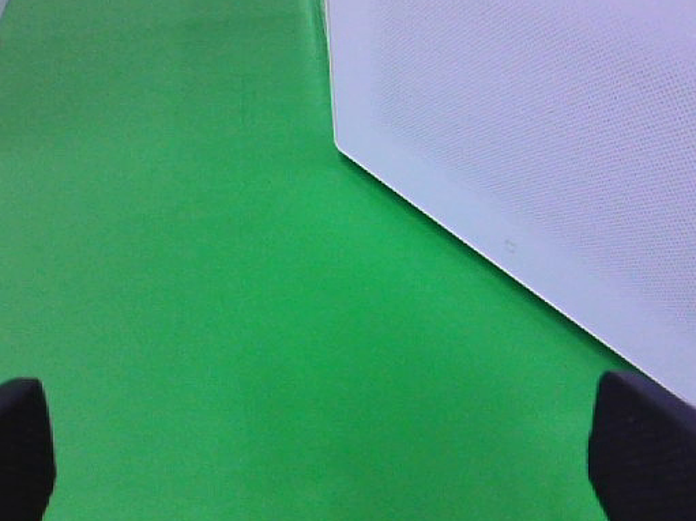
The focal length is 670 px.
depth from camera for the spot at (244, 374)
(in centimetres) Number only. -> 43.0
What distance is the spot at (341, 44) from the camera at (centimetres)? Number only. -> 47.6
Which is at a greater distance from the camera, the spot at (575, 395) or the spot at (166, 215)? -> spot at (166, 215)
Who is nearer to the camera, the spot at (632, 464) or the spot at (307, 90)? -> spot at (632, 464)
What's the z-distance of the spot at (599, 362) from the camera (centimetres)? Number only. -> 42.2
